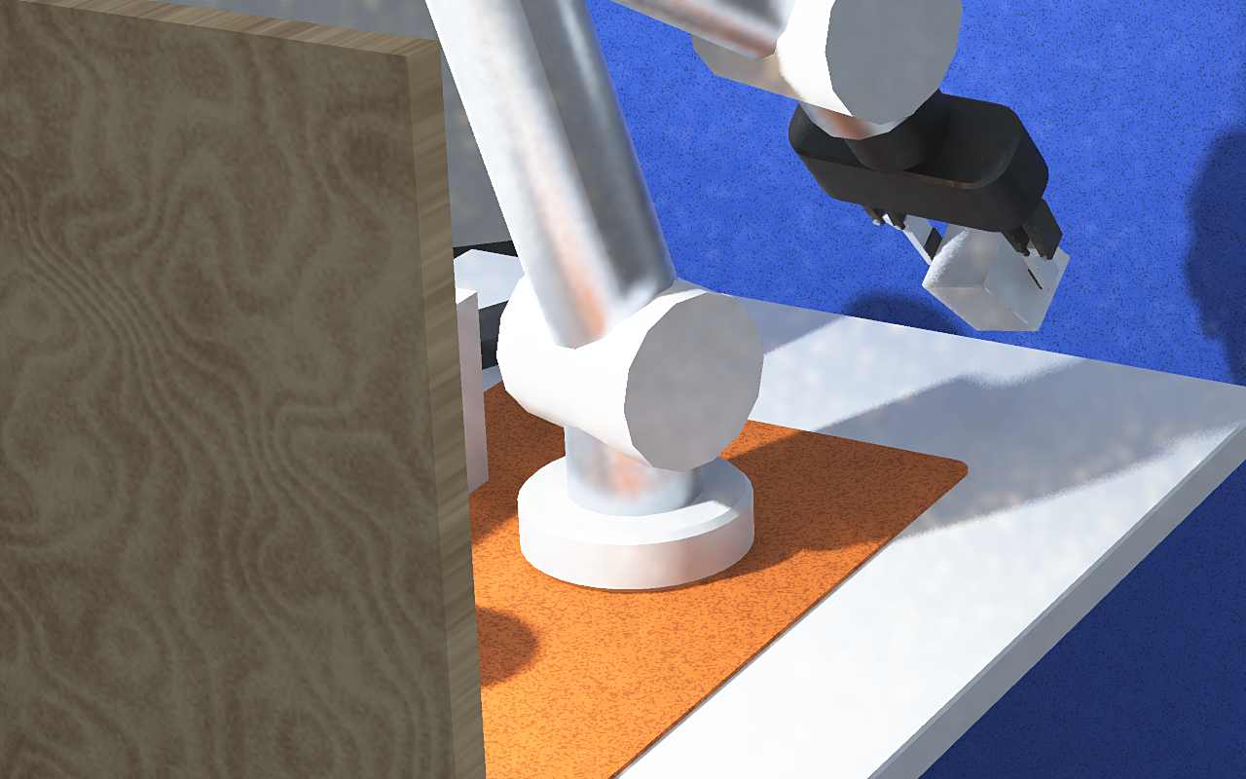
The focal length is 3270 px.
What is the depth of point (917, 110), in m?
1.81
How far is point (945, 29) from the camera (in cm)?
174.9
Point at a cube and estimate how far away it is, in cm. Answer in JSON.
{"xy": [988, 281], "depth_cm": 195.3}
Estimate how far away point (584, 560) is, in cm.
179.2
